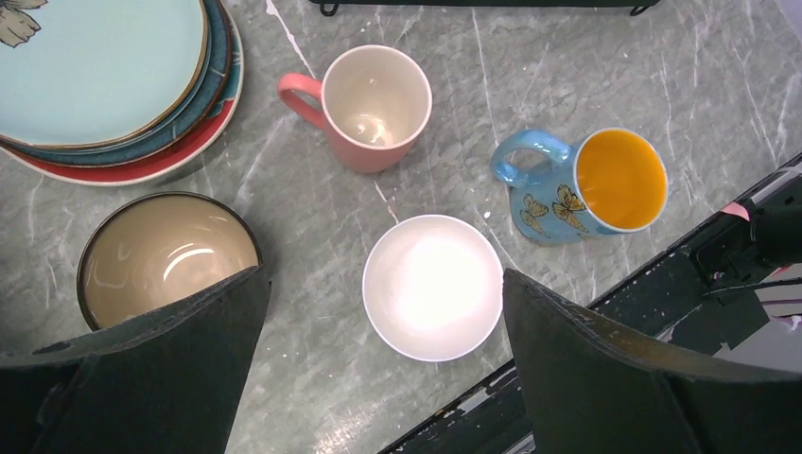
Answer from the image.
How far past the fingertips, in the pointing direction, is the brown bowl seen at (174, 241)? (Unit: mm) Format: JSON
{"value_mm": 116}

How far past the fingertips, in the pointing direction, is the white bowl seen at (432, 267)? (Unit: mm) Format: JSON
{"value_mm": 122}

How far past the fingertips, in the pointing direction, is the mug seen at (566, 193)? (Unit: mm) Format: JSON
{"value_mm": 143}

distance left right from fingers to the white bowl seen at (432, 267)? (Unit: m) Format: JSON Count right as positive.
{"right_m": 0.034}

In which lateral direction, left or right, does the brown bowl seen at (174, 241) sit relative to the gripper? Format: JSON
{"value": "left"}

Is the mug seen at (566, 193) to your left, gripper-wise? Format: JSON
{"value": false}

